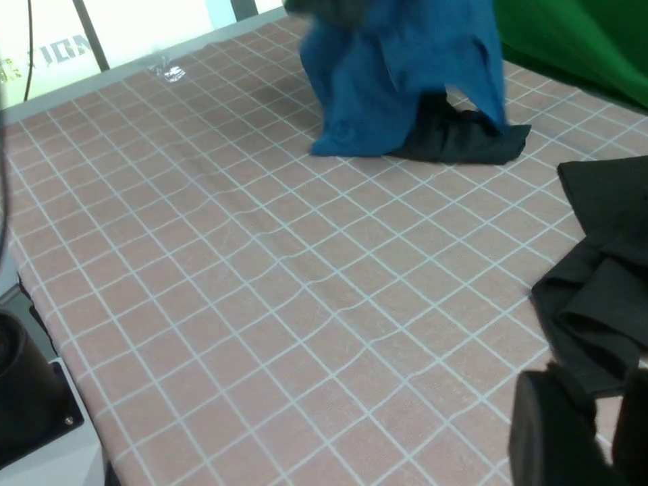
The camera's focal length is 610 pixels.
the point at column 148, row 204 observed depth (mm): 672
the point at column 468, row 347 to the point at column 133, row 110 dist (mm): 549
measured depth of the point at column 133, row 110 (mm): 817
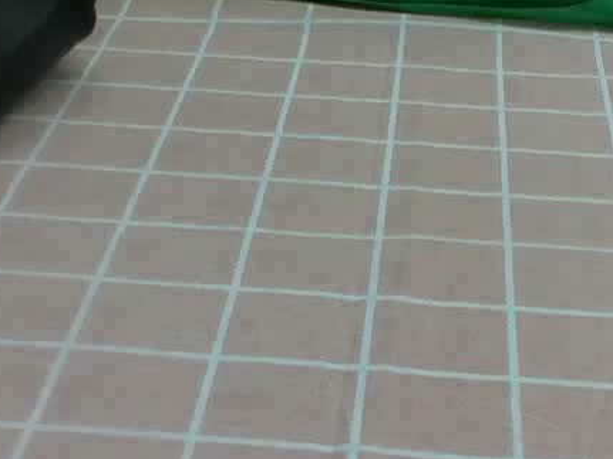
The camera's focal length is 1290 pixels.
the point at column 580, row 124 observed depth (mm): 559
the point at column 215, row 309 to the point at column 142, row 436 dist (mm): 67
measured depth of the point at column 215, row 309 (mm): 428
